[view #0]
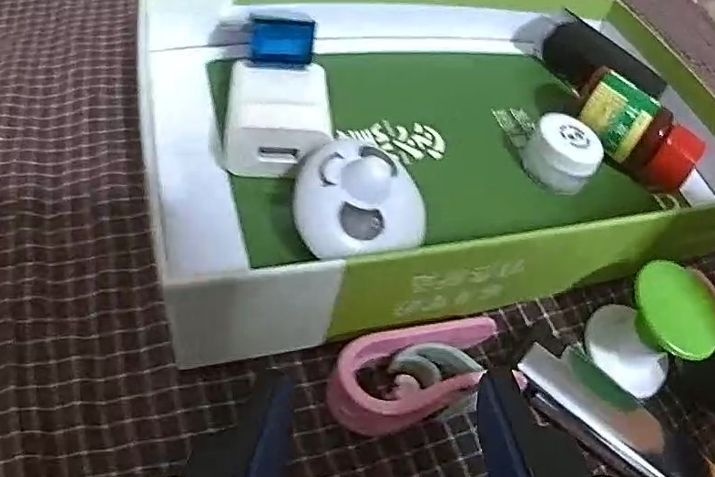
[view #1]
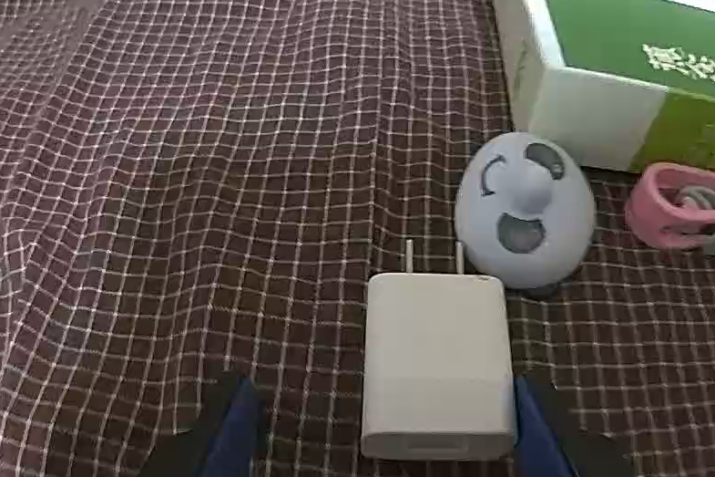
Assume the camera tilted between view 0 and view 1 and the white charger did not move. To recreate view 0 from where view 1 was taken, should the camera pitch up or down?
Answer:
down
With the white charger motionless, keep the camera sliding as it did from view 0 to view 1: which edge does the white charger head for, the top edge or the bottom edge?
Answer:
the bottom edge
